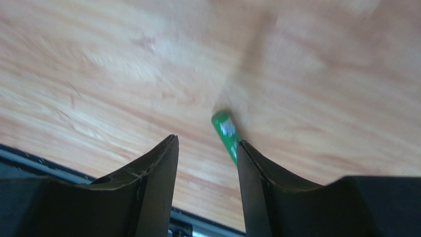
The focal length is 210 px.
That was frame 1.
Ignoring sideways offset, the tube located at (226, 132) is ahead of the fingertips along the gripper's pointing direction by 3.9cm.
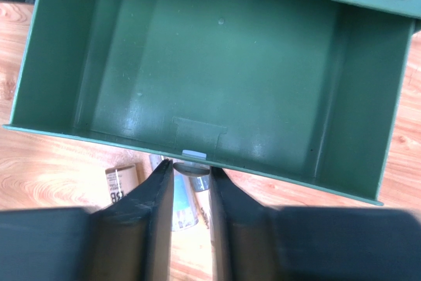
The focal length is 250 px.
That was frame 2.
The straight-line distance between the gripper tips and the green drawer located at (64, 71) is 9.9cm.
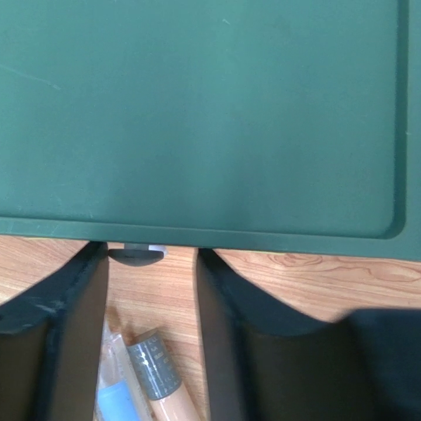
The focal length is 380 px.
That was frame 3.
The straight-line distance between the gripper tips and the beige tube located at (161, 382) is 18.5cm.
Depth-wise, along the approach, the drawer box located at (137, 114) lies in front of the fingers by 1.5cm.
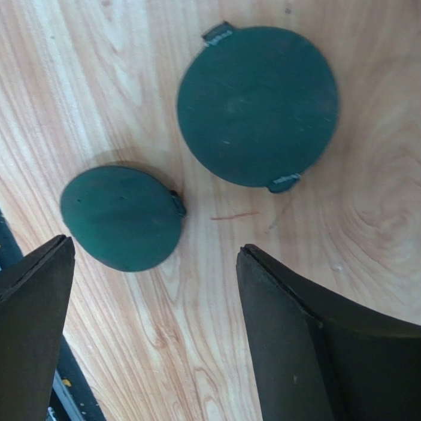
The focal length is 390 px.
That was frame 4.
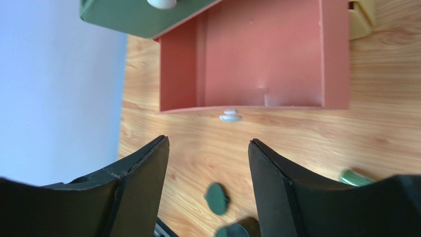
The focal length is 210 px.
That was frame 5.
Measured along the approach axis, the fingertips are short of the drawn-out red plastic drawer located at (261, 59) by 10.2cm.
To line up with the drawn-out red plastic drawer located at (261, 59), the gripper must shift right.
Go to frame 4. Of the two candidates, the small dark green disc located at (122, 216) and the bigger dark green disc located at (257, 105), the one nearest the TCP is the small dark green disc.
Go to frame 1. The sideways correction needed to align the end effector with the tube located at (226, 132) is 1.9cm to the right.
